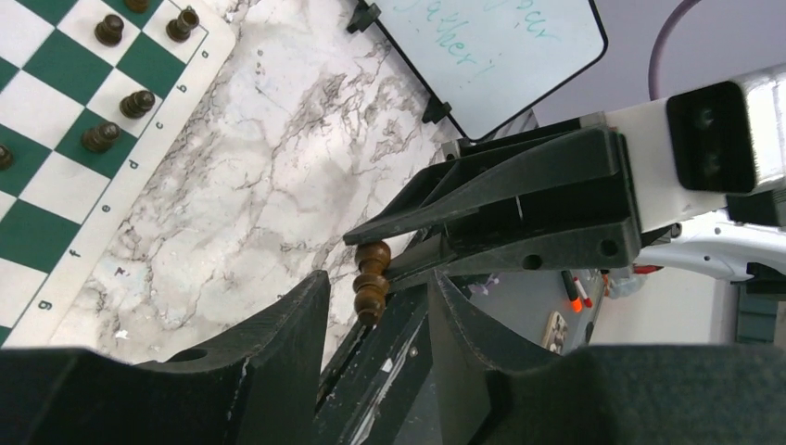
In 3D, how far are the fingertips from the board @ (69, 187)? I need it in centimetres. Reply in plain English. I estimate 25.4 cm.
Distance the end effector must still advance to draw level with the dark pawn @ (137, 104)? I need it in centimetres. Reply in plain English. That'd be 16.2 cm.
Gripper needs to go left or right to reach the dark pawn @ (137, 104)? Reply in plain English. I'd say left.
